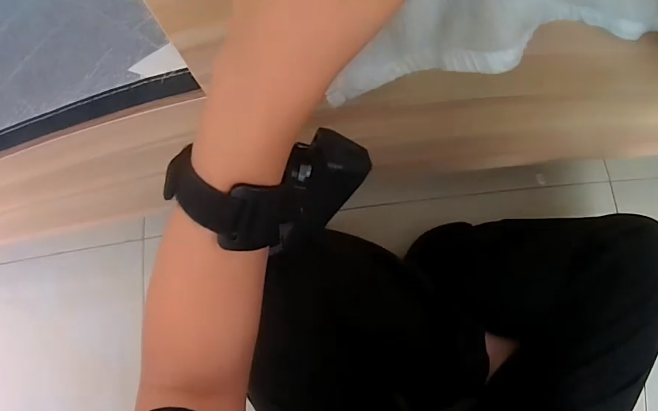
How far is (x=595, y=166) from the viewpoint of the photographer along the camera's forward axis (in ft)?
2.15

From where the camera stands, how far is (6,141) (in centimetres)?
33.8

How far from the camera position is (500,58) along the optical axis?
0.24m

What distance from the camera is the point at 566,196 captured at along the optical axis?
0.64 meters

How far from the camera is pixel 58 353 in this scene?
711 mm

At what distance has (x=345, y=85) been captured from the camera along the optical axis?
0.31m

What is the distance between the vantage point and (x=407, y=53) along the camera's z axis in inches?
11.23

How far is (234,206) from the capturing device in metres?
0.20
